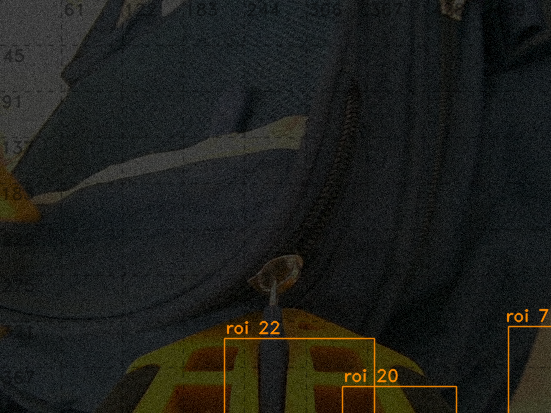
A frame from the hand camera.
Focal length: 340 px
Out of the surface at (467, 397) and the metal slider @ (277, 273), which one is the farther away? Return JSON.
{"answer": "surface at (467, 397)"}
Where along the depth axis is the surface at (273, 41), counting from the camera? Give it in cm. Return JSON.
{"answer_cm": 10.1}
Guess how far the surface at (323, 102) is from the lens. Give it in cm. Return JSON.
{"answer_cm": 8.3}
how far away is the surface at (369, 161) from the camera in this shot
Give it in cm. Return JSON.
{"answer_cm": 9.8}
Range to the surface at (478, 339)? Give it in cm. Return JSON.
{"answer_cm": 10.5}
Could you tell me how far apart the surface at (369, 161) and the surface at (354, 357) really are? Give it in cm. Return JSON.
{"answer_cm": 5.4}
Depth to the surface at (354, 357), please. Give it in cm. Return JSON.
{"answer_cm": 6.9}
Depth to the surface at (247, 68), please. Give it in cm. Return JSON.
{"answer_cm": 10.4}
